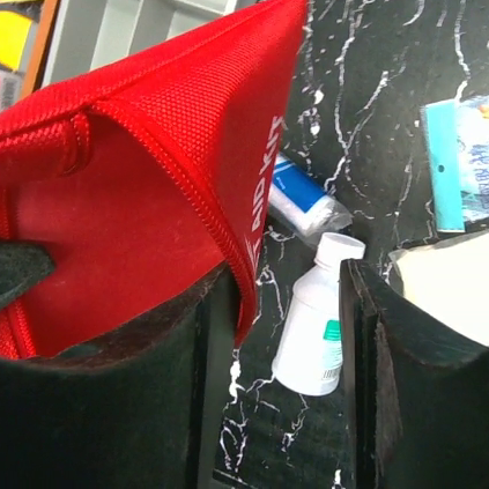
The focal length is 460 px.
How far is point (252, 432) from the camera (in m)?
0.352
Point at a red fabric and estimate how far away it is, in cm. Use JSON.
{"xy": [134, 164], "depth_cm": 13.7}
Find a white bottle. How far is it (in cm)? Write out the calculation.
Location: (306, 364)
Edge pixels: (301, 392), (333, 234)
Span in pixels = sqrt((333 - 301)**2 + (392 - 234)**2) = 161 px
Physical span ~ 10.2 cm
Distance from the camera = focal length * physical span / span in pixels = 460 * 10.2 / 161 = 29.1 cm
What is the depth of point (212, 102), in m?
0.109
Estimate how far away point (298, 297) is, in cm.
28.5
